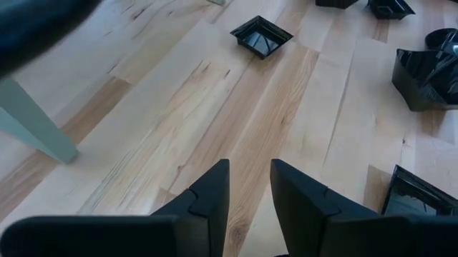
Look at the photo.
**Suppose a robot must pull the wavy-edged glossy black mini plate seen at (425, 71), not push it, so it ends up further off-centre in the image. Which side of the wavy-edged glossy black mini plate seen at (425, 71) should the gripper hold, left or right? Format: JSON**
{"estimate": "right"}

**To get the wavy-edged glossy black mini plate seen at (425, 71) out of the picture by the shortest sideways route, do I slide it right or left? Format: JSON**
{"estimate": "right"}

